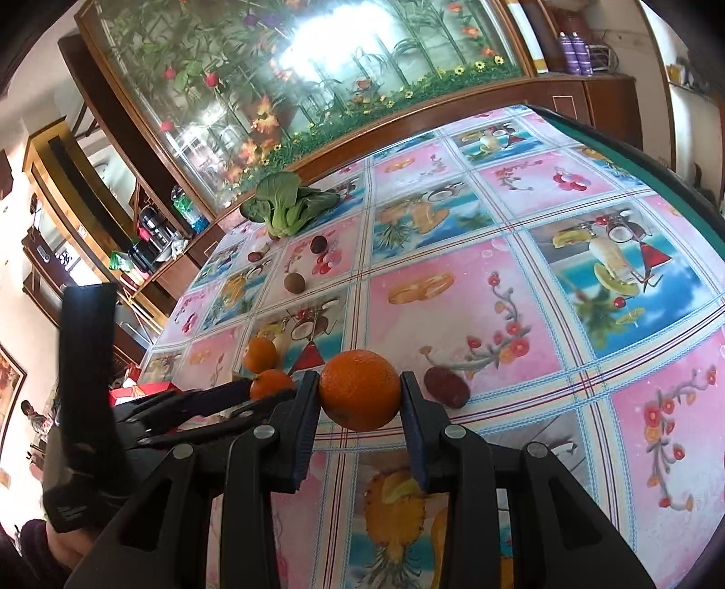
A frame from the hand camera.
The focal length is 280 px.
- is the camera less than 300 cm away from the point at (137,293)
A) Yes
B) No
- A
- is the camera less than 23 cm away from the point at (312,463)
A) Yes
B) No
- A
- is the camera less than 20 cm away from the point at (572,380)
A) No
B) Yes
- B
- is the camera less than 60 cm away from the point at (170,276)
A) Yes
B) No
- B
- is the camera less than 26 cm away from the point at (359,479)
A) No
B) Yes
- B
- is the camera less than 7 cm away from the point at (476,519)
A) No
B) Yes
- B
